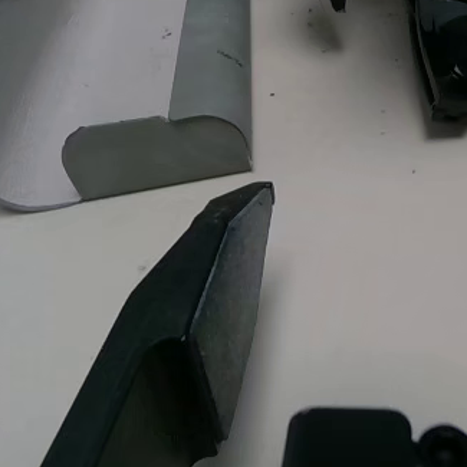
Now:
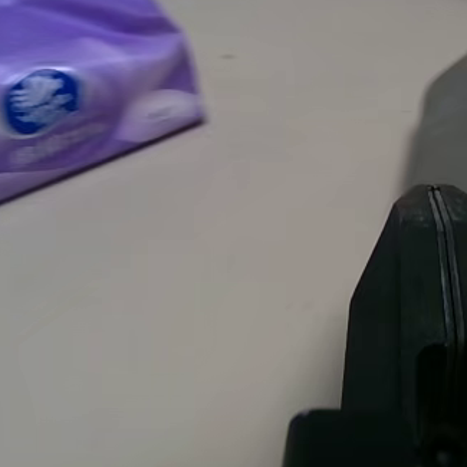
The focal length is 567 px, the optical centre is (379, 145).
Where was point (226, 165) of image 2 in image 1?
out of view
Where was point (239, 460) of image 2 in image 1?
out of view
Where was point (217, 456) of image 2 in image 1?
out of view
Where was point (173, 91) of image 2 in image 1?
out of view
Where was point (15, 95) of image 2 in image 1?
out of view
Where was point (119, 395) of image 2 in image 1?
out of view
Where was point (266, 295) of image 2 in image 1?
out of view
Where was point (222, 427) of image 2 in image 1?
out of view
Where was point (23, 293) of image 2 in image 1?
out of view
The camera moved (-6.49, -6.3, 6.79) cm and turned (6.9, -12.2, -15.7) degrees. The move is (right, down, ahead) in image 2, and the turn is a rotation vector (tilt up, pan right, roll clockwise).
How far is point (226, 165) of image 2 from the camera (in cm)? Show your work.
In image 1: out of view, so can't triangulate
Depth by eye ≈ 23.4 cm
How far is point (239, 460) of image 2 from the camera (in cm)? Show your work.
In image 1: out of view, so can't triangulate
Depth by eye ≈ 13.6 cm
